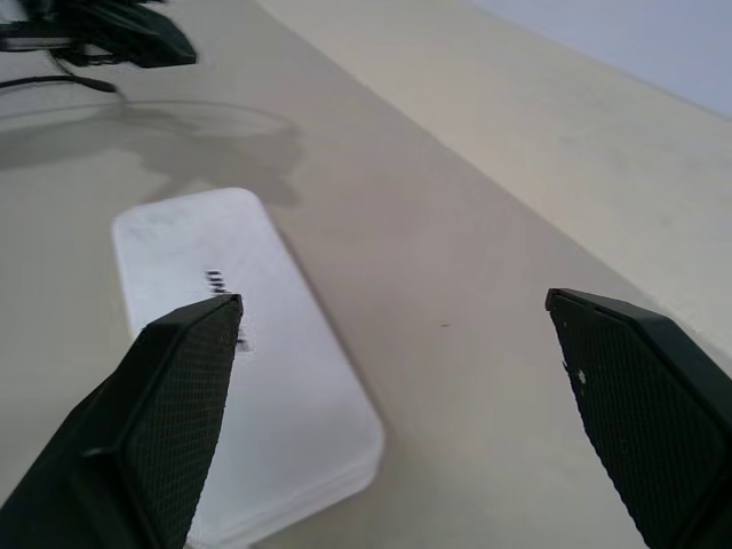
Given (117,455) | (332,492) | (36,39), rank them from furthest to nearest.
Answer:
(36,39)
(332,492)
(117,455)

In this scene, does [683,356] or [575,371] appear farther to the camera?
[575,371]

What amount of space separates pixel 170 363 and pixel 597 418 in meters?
0.073

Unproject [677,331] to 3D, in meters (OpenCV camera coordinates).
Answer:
(0.050, 0.009, 0.071)

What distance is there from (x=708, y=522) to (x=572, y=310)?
0.130ft

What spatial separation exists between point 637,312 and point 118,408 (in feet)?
0.269

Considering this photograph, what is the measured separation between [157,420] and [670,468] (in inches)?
2.84

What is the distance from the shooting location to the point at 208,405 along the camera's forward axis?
7.9 cm

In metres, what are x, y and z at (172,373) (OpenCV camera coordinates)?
(-0.028, 0.015, 0.066)

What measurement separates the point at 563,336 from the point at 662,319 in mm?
23

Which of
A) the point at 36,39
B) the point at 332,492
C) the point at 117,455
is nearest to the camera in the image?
the point at 117,455

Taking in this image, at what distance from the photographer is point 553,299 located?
0.316ft

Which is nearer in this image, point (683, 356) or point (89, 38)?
point (683, 356)

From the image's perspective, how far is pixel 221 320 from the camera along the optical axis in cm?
8.9

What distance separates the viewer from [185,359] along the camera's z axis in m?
0.070

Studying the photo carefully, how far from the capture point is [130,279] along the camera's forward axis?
9.79 inches

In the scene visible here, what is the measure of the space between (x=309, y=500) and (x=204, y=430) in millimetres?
126

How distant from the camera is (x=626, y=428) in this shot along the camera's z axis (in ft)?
0.238

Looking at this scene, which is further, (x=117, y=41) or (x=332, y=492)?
(x=117, y=41)

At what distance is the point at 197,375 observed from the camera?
75 mm

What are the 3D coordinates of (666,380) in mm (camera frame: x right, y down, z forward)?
(43, 15, 64)

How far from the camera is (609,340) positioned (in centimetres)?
7.7

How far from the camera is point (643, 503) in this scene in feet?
0.224
